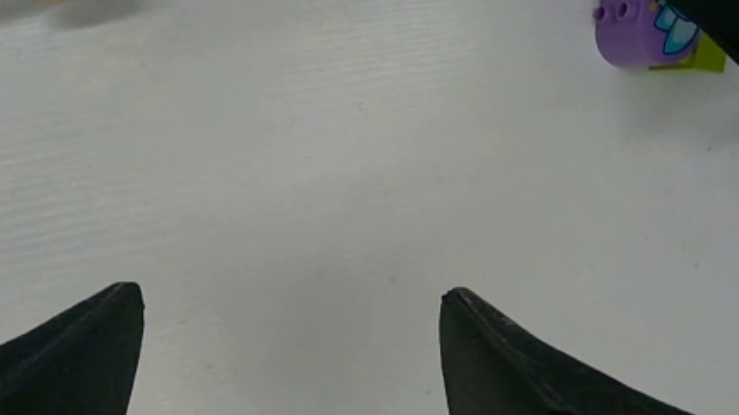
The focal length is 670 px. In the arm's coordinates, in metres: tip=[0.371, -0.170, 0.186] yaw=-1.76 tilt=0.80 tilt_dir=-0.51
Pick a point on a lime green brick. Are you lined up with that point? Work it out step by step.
Lime green brick: at (705, 58)
Where the gripper would land if lowered straight down: (188, 215)
Gap right in the image ≈ 0.253 m
Gap up in the image ≈ 0.075 m
Image right, in the arm's axes = (cos(yaw), sin(yaw)) = (cos(-1.76), sin(-1.76)) = (-0.188, -0.982)
Image up, in the arm's axes = (-sin(yaw), cos(yaw)) = (0.982, -0.188)
Move = gap right × image right + gap up × image up = 0.253 × (-0.188, -0.982) + 0.075 × (0.982, -0.188) = (0.026, -0.263) m
New position = tip + move = (0.371, -0.170) + (0.026, -0.263) = (0.397, -0.433) m
Length of the move = √(0.026² + (-0.263)²) = 0.264 m
Lined up (within 0.02 m)? 0.264 ≥ 0.02, so no
